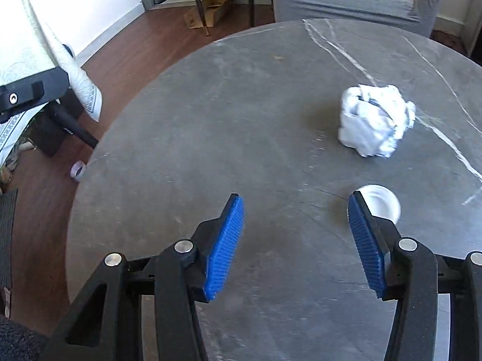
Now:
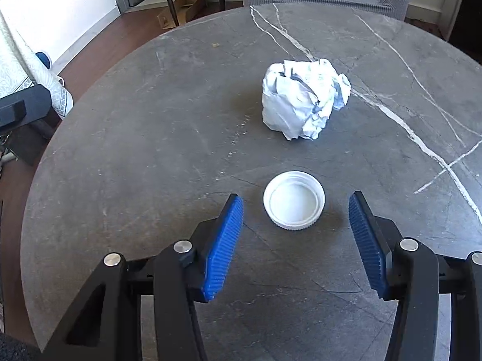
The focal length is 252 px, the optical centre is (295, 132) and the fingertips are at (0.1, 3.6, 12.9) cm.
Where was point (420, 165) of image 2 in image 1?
[466, 181]
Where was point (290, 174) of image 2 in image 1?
[370, 188]
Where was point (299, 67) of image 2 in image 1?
[374, 92]
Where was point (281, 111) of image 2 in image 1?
[361, 132]
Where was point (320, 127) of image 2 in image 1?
[394, 147]
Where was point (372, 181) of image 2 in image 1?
[430, 193]
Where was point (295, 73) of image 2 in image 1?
[372, 98]
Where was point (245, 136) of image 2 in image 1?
[322, 151]
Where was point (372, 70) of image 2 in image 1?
[423, 93]
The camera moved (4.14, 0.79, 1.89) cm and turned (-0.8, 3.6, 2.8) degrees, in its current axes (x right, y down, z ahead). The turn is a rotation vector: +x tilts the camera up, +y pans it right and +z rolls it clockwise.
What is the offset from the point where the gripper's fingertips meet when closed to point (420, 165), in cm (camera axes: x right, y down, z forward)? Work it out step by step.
In image 1: (466, 181)
Lens distortion: too large to triangulate
Estimated depth ≈ 14.6 cm
Right of the camera ≈ 8.0 cm
Down from the camera ≈ 2.1 cm
From the fingertips = (right, down, depth) - fingertips = (8.0, 2.1, 14.6) - (0.1, 3.6, 12.9) = (7.9, -1.5, 1.7) cm
Between the fingers? no
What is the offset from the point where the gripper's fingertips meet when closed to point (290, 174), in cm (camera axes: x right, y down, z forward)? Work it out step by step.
In image 1: (370, 188)
Lens distortion: small
Without the rotation = (370, 188) rotated by (0.8, -3.6, -2.8) degrees = (355, 180)
Parallax in x = 355 - 290 = 65 px
Pixels from centre = 355 - 295 = 60 px
Depth = (focal length · move right - pixels from centre · move ahead) / parallax = (252 · 4.14 - 60 · 1.89) / 65 = (1043.28 - 113.4) / 65 = 929.88 / 65 = 14.3 cm
Right of the camera = (x - centre x) · depth / focal length = (290 - 295) · 14.3 / 252 = -0.3 cm
Down from the camera = (y - centre y) · depth / focal length = (174 - 132) · 14.3 / 252 = 2.4 cm
From the fingertips = (right, down, depth) - fingertips = (-0.3, 2.4, 14.3) - (0.1, 3.6, 12.9) = (-0.4, -1.2, 1.4) cm
Between the fingers? no
